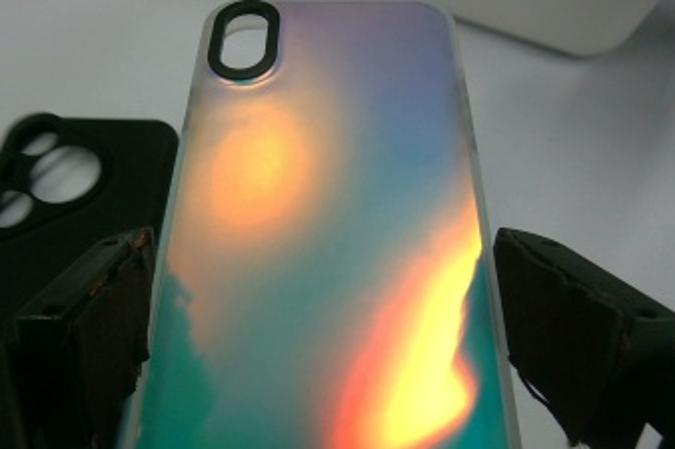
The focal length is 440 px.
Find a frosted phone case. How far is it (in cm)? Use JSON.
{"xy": [324, 374], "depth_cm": 7.8}
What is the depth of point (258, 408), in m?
0.076
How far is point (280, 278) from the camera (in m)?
0.084
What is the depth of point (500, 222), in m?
0.171
